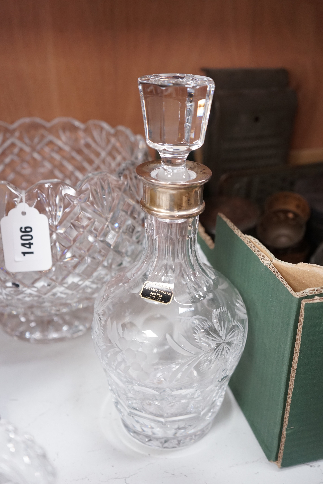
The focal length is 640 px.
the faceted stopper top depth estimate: 37.5 cm
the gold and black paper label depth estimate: 41.9 cm
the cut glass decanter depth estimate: 42.4 cm
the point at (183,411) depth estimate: 43.1 cm
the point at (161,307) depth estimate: 42.2 cm
